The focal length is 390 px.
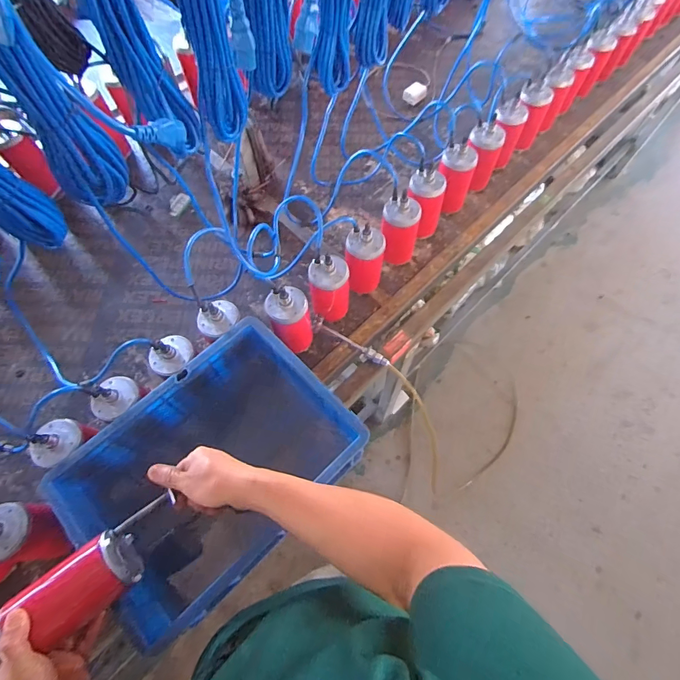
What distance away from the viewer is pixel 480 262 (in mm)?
881

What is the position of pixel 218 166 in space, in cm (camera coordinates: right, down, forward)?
(-27.4, -39.1, 89.0)

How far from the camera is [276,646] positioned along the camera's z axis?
13.64 inches

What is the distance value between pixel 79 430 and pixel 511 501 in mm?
1327

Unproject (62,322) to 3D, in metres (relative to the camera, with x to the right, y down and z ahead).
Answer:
(-0.579, -0.036, 0.821)

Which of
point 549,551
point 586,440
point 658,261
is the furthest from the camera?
point 658,261

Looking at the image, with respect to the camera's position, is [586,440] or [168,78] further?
[586,440]

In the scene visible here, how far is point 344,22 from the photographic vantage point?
1.931 feet

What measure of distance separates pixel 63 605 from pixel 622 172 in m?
2.54

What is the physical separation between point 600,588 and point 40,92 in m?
1.81

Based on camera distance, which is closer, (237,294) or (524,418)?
(237,294)

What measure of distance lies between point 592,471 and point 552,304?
0.67m

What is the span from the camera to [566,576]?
1.29 metres

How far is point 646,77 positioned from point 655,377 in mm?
1051

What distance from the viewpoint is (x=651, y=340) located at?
1.56 m

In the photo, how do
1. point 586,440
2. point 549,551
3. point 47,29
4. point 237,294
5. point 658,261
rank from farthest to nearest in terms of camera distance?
point 658,261
point 586,440
point 549,551
point 237,294
point 47,29

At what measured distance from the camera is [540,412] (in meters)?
1.50

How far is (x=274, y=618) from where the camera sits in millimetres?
423

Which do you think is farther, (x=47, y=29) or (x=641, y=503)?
(x=641, y=503)

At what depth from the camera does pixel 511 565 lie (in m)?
1.27

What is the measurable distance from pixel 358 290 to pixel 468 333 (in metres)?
0.97

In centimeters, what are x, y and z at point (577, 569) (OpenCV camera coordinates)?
(78.7, 75.9, 130.2)

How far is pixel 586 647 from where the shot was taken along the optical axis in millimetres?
1211
